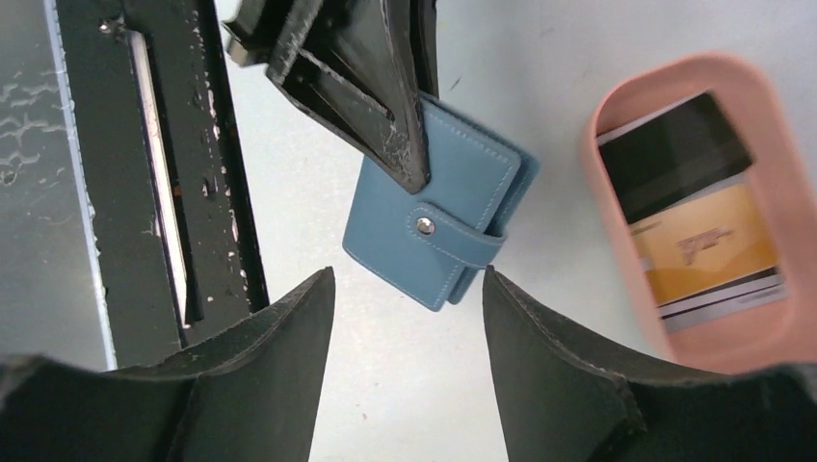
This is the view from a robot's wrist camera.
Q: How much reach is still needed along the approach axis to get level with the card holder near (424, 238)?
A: about 0.047m
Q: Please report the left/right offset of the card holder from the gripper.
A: right: 0.008m
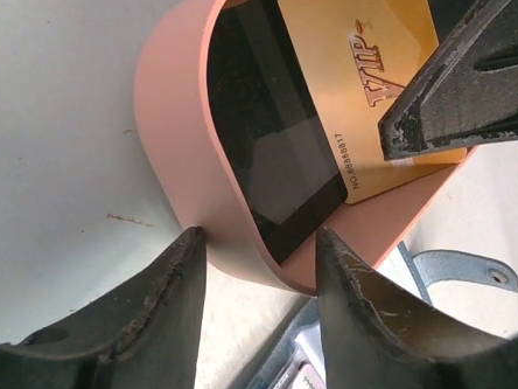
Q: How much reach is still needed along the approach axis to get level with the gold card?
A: about 0.085m
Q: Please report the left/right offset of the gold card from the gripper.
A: right: 0.038m
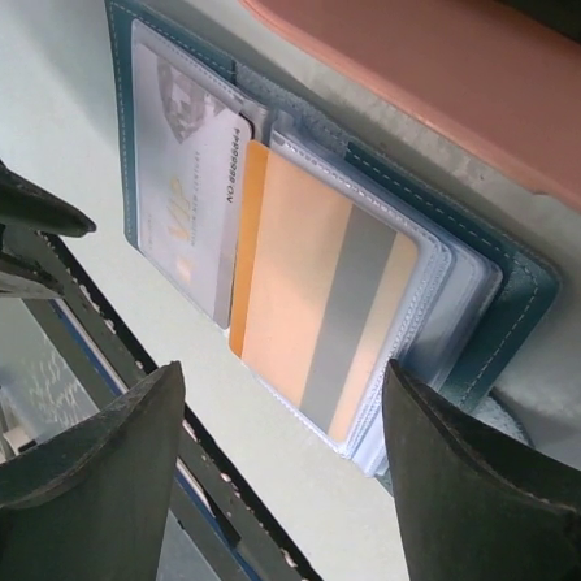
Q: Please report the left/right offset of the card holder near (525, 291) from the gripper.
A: right: 0.051m
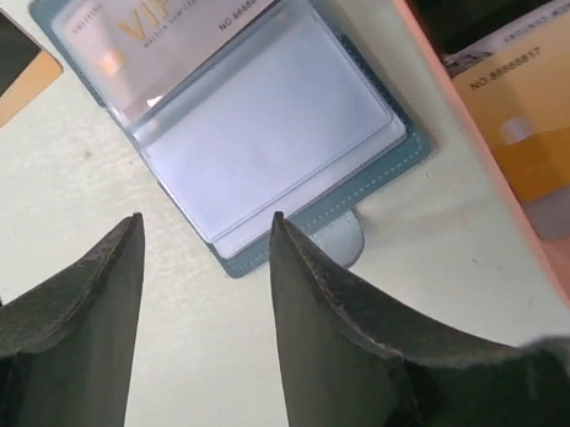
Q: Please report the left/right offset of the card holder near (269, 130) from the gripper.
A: right: 0.026m
